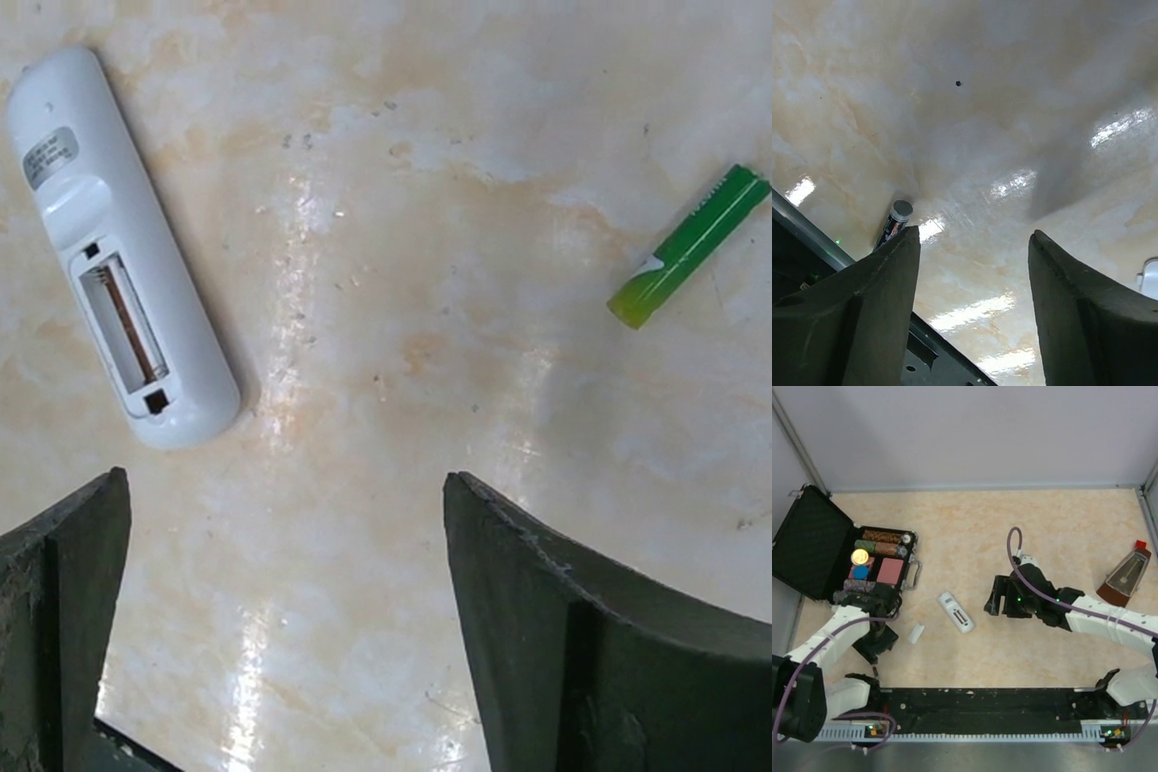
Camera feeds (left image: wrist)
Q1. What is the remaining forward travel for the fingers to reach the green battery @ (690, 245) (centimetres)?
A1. The green battery @ (690, 245) is 5.2 cm ahead.

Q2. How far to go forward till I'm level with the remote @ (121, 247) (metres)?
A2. Looks like 0.106 m.

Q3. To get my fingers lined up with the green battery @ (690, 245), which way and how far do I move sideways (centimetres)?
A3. My estimate is 9.6 cm to the right.

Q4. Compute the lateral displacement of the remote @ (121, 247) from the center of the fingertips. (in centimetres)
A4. About 5.7 cm to the left, I think.

